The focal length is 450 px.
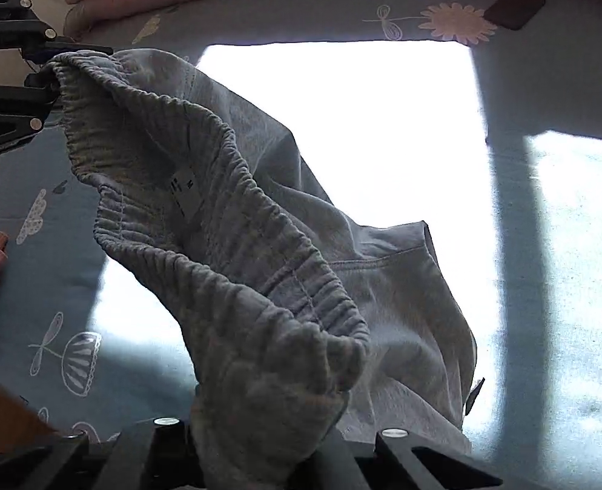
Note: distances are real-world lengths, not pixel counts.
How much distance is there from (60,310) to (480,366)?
0.632 meters

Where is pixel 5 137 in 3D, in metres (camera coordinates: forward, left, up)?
(0.156, 0.121, 0.049)

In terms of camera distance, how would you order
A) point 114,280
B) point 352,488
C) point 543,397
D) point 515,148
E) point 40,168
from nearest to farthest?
point 352,488, point 543,397, point 515,148, point 114,280, point 40,168

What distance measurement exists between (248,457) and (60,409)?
0.634 m

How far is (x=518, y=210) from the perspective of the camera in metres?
0.528

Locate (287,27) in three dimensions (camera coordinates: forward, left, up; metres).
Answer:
(0.850, 0.013, 0.444)

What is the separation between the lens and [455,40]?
707mm

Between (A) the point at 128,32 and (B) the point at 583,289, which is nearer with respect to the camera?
(B) the point at 583,289

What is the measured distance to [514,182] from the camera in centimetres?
54.9

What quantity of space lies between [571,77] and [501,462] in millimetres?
585

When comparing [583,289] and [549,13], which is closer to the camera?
[583,289]

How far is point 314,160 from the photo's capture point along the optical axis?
652 millimetres

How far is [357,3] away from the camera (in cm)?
83.4

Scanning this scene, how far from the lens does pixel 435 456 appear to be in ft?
0.260

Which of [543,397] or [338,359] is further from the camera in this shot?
[543,397]

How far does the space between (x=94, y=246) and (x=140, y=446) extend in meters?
0.704

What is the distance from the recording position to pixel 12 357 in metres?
0.650

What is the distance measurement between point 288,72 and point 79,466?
0.785 metres

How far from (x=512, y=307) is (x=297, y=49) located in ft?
1.949

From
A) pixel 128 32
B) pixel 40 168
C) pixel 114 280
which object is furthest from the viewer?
pixel 128 32

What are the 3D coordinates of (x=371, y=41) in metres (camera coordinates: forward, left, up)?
(0.758, -0.137, 0.369)

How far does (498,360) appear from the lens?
449 millimetres

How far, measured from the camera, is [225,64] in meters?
0.842
